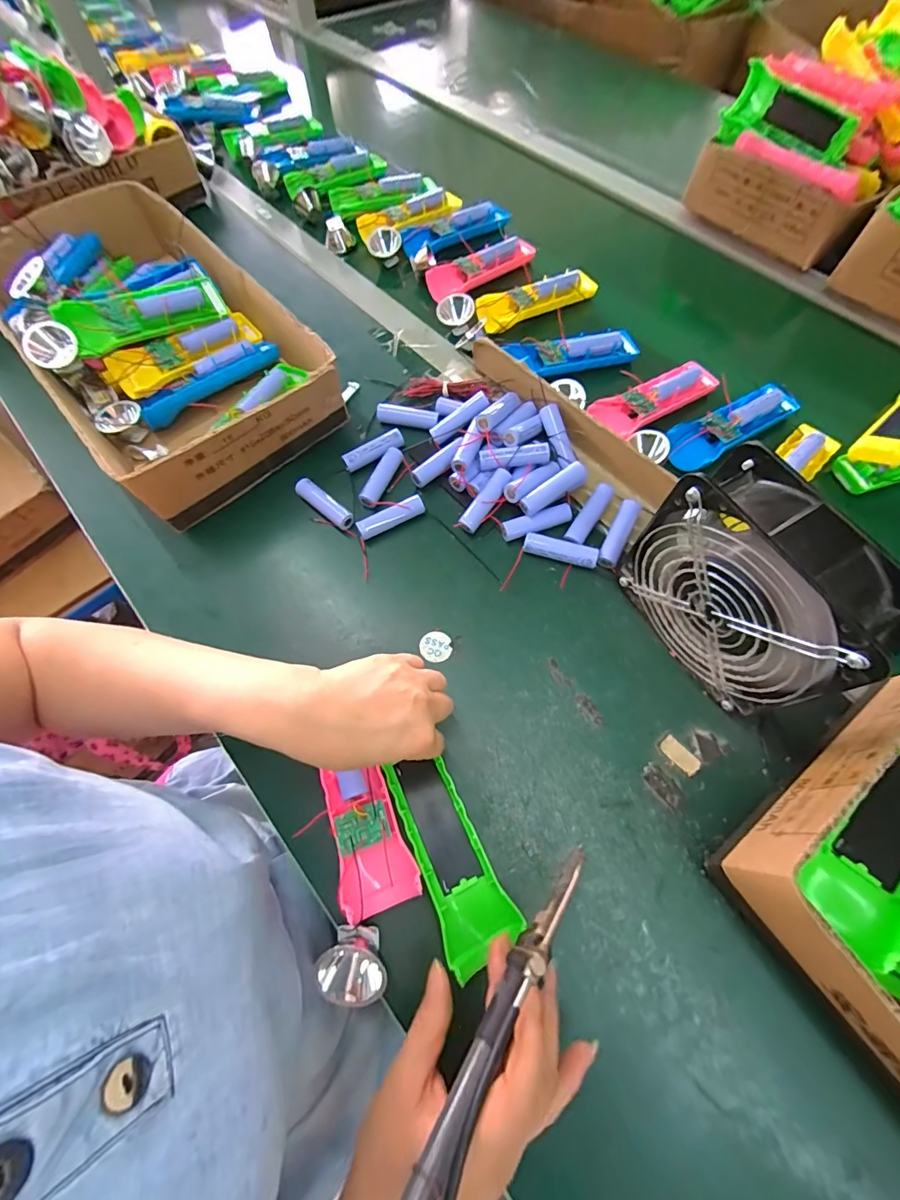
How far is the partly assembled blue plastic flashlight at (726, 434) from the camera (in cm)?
46.9
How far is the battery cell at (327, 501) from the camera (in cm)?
43.9
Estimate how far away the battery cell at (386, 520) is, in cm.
43.4
